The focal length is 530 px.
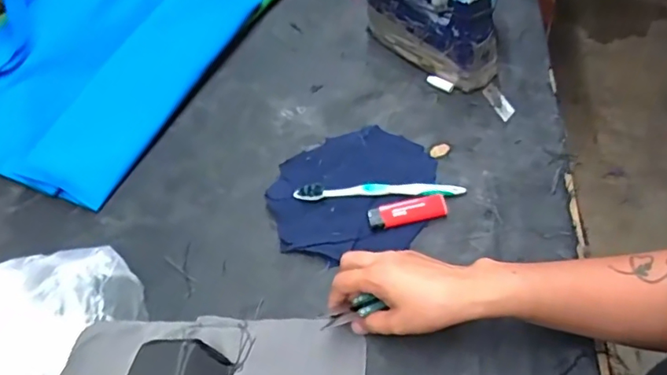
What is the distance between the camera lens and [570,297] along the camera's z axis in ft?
1.302

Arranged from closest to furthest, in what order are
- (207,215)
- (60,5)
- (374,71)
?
(207,215)
(374,71)
(60,5)

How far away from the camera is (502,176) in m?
0.554

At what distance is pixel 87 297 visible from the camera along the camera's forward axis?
530 mm

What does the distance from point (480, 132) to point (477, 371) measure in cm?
27.4

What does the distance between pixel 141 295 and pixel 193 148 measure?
198 millimetres

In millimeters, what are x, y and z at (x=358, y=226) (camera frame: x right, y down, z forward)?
(26, 40, 540)

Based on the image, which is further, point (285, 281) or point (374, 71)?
point (374, 71)

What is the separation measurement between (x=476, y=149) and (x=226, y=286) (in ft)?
1.002

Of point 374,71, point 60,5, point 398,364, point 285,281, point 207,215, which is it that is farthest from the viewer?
point 60,5

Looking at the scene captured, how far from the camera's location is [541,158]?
0.565 m

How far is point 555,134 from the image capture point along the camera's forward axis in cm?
58.3

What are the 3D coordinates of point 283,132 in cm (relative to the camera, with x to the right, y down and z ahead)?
(-6.0, -6.7, 64.6)

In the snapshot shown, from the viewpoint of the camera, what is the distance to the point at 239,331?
1.619ft

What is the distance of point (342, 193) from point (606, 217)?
1182 mm

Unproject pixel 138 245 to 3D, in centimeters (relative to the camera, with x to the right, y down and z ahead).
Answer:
(-20.4, 6.0, 57.9)

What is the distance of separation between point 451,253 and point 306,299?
0.149m

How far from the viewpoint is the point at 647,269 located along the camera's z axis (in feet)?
1.263

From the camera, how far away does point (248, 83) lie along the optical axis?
2.338ft

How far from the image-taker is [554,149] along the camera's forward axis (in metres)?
0.571

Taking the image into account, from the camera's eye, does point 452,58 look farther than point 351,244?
Yes

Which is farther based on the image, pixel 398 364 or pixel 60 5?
pixel 60 5

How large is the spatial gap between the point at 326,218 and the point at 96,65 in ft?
1.382
